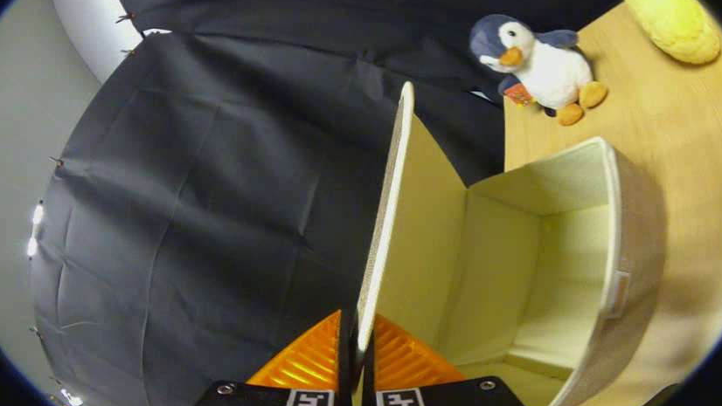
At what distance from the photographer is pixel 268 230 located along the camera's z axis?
694 millimetres

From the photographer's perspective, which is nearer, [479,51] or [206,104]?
[479,51]

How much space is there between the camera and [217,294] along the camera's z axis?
626 millimetres

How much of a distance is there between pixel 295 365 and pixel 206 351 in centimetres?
73.4

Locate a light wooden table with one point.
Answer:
(697, 140)

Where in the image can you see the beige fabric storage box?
[633,237]

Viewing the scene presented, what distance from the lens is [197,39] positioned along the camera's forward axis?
2.516ft

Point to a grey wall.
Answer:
(8, 131)

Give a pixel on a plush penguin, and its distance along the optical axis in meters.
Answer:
[541, 65], 0.314 meters

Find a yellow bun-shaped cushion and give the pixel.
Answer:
(668, 15)

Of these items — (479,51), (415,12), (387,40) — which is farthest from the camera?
(387,40)

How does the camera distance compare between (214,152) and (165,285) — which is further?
(214,152)

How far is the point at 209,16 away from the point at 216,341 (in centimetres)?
114.7

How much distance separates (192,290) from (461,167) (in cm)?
88.9

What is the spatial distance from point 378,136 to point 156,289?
31.72 inches

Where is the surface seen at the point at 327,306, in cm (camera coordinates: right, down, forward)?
(-8.3, 29.6, 67.2)

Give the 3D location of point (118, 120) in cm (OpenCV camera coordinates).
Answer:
(-83.7, -32.0, 68.3)

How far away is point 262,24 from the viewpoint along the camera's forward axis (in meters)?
0.704

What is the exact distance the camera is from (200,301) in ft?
2.013

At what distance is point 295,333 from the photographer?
0.638 metres

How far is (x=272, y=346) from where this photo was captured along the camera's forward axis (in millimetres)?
617

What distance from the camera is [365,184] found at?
2.519 feet
